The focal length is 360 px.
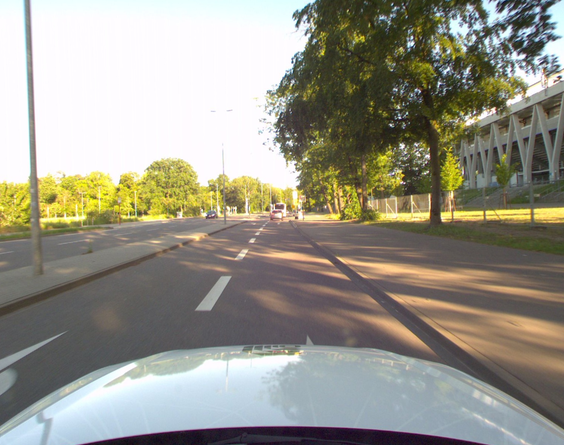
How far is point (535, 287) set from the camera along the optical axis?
19.4 feet

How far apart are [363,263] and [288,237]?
35.5 feet

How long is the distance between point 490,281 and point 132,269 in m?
8.13

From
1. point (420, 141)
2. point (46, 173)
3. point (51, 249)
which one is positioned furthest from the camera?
point (46, 173)

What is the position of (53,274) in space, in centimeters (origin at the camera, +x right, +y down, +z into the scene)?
(-516, 116, 788)

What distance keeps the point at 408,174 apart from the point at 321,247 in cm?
5575

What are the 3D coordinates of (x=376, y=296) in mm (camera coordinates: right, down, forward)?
(1632, 1266, 6338)

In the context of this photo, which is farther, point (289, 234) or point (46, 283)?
point (289, 234)

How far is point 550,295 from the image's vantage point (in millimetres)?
5428

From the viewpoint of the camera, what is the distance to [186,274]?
28.2 ft

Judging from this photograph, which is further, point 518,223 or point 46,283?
point 518,223

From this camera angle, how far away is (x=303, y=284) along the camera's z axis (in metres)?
7.41

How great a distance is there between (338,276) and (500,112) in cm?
1396

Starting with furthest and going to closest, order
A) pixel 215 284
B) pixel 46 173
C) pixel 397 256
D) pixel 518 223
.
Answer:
pixel 46 173 > pixel 518 223 > pixel 397 256 > pixel 215 284

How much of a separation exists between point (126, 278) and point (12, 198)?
1302 inches

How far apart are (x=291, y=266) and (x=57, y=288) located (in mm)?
5492

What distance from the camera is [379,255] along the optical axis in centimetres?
1049

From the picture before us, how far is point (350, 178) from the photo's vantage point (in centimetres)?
3136

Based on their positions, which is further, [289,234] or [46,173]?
[46,173]

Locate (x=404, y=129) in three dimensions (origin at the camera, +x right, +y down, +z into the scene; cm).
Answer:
(590, -449, 1747)

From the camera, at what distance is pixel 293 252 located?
1288 cm

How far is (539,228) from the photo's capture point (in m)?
14.5

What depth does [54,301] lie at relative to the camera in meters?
6.05
